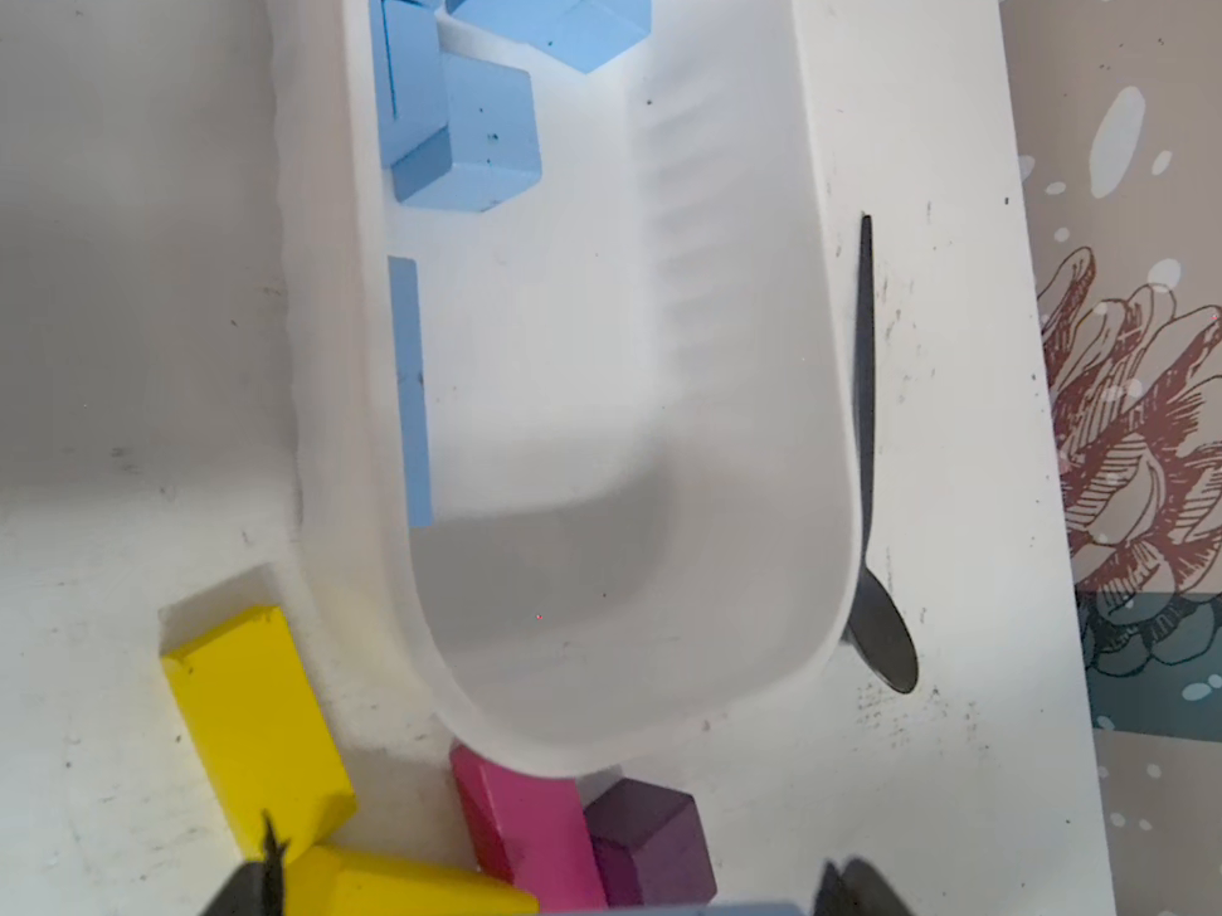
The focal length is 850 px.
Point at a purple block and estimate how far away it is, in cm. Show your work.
Location: (653, 838)
Endpoints: (596, 858), (702, 831)
Span in the image = √((702 − 596)² + (858 − 831)²) = 109 px
Real span ≈ 3.2 cm
Distance = focal length × real span ÷ span in the image = 850 × 3.2 ÷ 109 = 25.0 cm
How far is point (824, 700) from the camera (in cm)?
34.5
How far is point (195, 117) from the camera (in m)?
0.207
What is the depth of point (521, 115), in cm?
23.3
